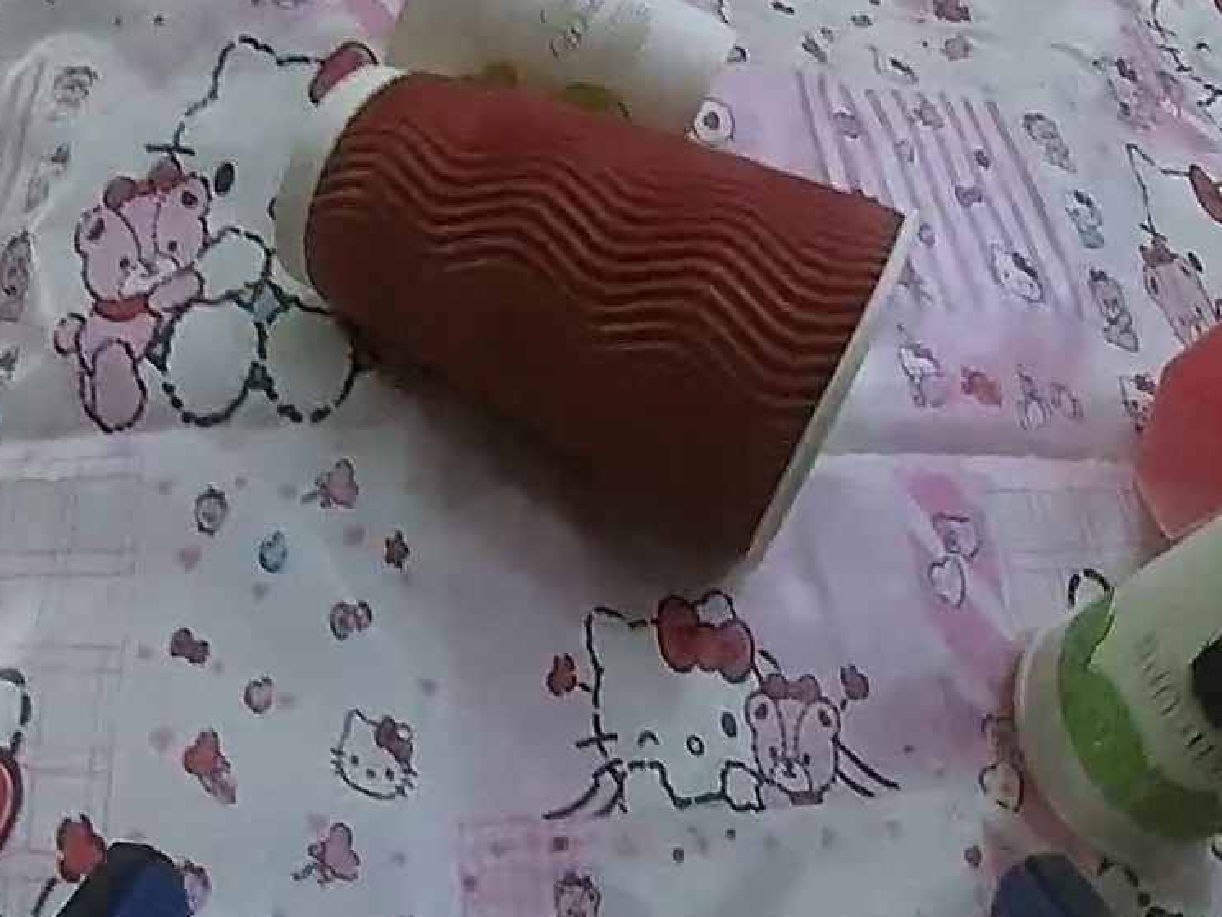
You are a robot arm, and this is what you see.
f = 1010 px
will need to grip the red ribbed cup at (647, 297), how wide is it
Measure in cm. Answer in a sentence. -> The true width of the red ribbed cup at (647, 297) is 6.7 cm.
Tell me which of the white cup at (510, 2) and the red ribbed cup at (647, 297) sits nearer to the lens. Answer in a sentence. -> Between the white cup at (510, 2) and the red ribbed cup at (647, 297), the lens is nearest to the red ribbed cup.
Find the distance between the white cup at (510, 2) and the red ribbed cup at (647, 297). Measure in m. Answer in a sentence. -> A string stretched from the white cup at (510, 2) to the red ribbed cup at (647, 297) would measure 0.106 m.
